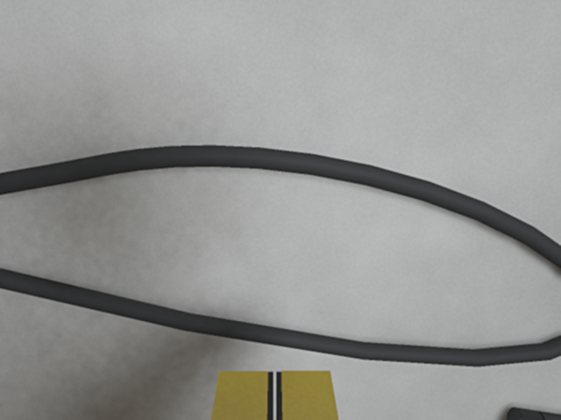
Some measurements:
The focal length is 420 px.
<question>Left of the end effector or right of it, where's the surface at (486, 119)?</question>
<answer>right</answer>
<question>How close are the fingertips to the surface at (443, 122), distance-wise (m)? Number only.</question>
<answer>0.093</answer>
<question>Compute the x-y correction (end-effector frame, no approach) needed to point the gripper at the surface at (548, 110). Measure in m.</question>
<answer>0.085 to the right, 0.060 up</answer>
<question>I'm the arm. In my wrist camera, how far is the surface at (486, 119) above or below where I'm pointing (m)?</question>
<answer>0.058 up</answer>
<question>Approach-axis distance from fingertips to the surface at (486, 119), please. Measure in m. Number only.</question>
<answer>0.051</answer>
